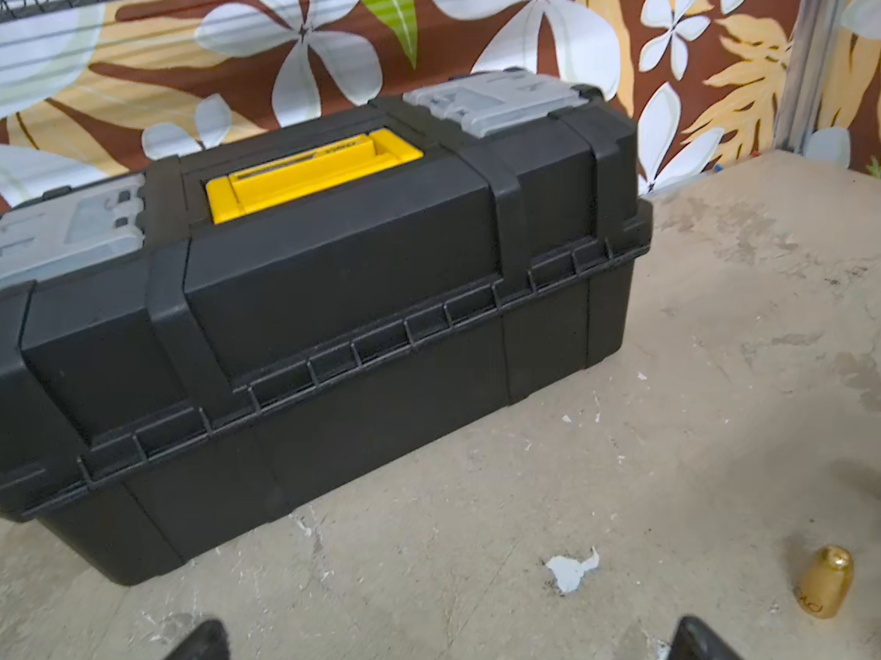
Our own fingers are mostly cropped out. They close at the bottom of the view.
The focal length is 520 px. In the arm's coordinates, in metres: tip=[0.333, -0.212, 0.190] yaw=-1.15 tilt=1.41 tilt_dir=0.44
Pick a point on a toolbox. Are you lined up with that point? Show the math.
Toolbox: pixel (281, 316)
Going straight down, the gripper lands: below the picture
Error right in the picture ≈ -0.097 m
Error up in the picture ≈ 0.185 m
Picture right, in the arm's axes = (cos(yaw), sin(yaw)) = (cos(-1.15), sin(-1.15)) = (0.408, -0.913)
Picture up, in the arm's axes = (-sin(yaw), cos(yaw)) = (0.913, 0.408)
Move = error right × picture right + error up × picture up = -0.097 × (0.408, -0.913) + 0.185 × (0.913, 0.408) = (0.129, 0.164) m
Target = tip + move = (0.333, -0.212) + (0.129, 0.164) = (0.462, -0.048) m
Length of the move = √(0.129² + 0.164²) = 0.209 m
Lined up (within 0.02 m)? 0.209 ≥ 0.02, so no
